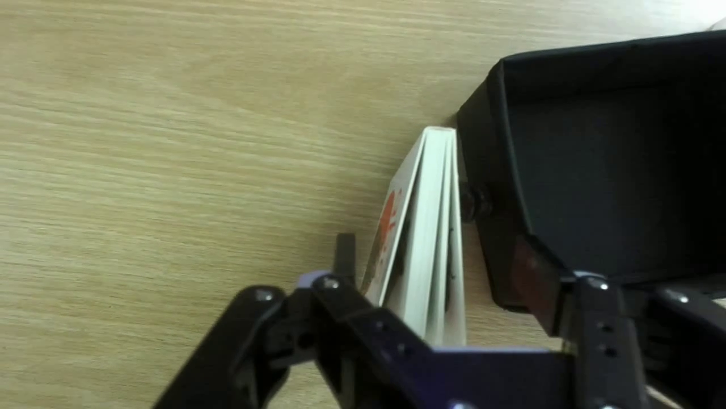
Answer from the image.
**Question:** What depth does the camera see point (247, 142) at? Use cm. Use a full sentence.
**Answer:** The depth at point (247, 142) is 25.8 cm.

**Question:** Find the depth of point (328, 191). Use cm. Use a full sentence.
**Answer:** The distance between the camera and point (328, 191) comes out to 25.7 cm.

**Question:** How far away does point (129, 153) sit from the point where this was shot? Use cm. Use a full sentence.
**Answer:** Seen from the camera, point (129, 153) lies at a depth of 25.1 cm.

